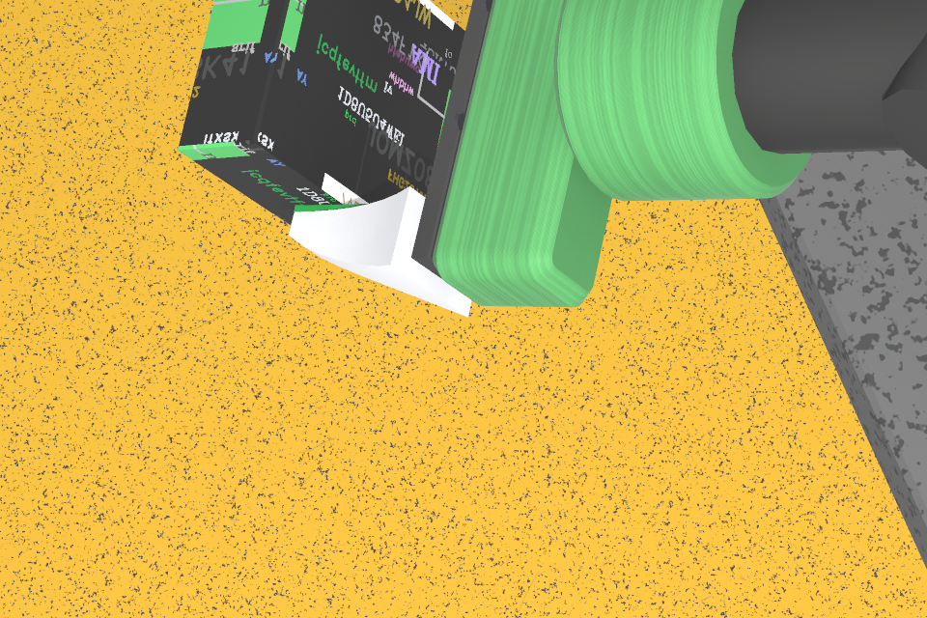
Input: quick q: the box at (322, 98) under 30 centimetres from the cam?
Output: Nope.
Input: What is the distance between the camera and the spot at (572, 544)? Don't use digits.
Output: One hundred thirty-seven centimetres.
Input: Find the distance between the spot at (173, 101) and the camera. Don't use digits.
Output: One hundred forty-four centimetres.
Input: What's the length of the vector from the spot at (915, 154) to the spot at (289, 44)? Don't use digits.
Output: Seventeen centimetres.
